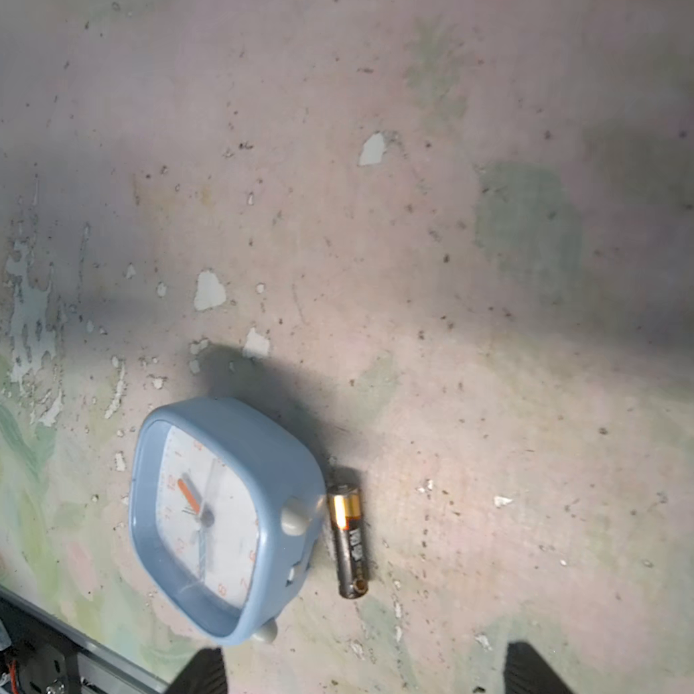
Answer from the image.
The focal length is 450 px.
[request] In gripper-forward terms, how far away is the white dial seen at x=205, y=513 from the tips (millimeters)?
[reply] 109 mm
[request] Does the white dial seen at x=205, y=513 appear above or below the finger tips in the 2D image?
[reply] Above
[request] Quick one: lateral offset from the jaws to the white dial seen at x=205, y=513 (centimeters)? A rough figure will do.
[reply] Left 7 cm
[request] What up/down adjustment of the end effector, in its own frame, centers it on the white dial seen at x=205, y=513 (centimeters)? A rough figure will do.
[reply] Down 5 cm
